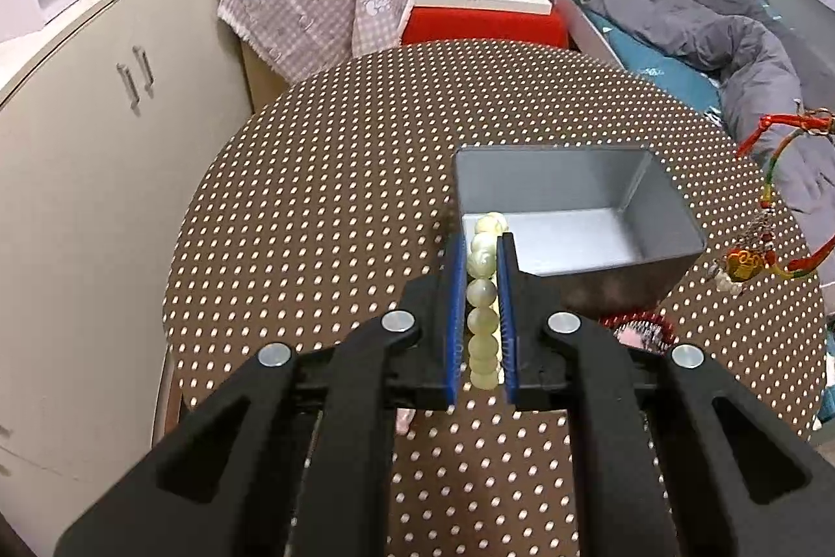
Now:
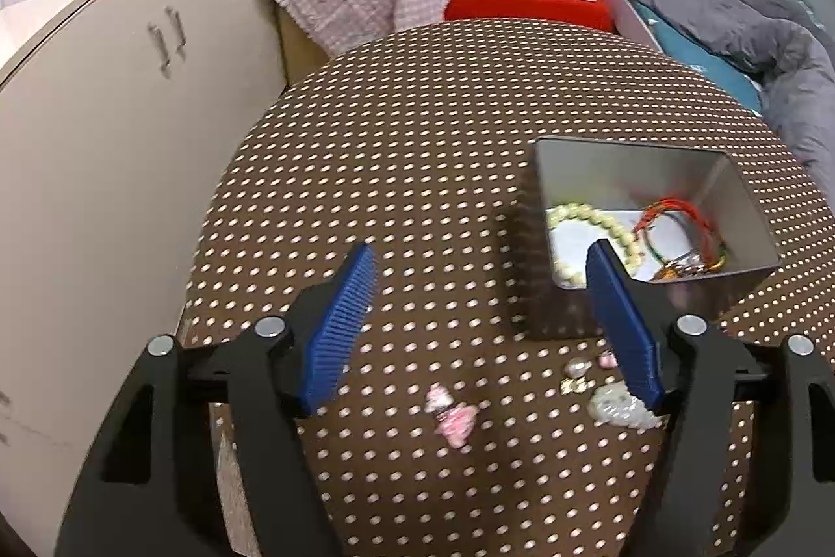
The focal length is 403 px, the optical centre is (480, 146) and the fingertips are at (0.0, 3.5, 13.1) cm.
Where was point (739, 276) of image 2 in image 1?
[658, 262]
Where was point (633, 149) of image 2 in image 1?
[557, 153]
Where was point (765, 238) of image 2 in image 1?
[689, 225]
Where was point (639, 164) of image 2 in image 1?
[565, 167]
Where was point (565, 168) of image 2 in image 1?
[488, 177]
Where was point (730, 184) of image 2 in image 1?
[656, 179]
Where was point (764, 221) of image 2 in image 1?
[688, 211]
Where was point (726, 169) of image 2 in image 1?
[651, 165]
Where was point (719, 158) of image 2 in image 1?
[644, 155]
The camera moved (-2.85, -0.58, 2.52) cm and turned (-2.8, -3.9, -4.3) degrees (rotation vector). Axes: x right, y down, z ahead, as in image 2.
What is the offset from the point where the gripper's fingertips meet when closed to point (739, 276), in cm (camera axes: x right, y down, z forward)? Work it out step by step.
Same point in image 1: (658, 262)
Lens distortion: too large to triangulate
Estimated depth: about 16.9 cm
Right of the camera: about 13.4 cm
Down from the camera: about 6.8 cm
Offset = (right, down, depth) - fingertips = (13.4, 6.8, 16.9) - (0.0, 3.5, 13.1) = (13.4, 3.3, 3.8) cm
Would closing now pinch that exact spot? no
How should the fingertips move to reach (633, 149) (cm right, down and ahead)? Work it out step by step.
Same point in image 1: (557, 153)
Lens distortion: too large to triangulate
Estimated depth: about 22.9 cm
Right of the camera: about 9.2 cm
Down from the camera: about 0.2 cm
Offset = (right, down, depth) - fingertips = (9.2, 0.2, 22.9) - (0.0, 3.5, 13.1) = (9.2, -3.3, 9.8) cm
Would closing now pinch that exact spot? no
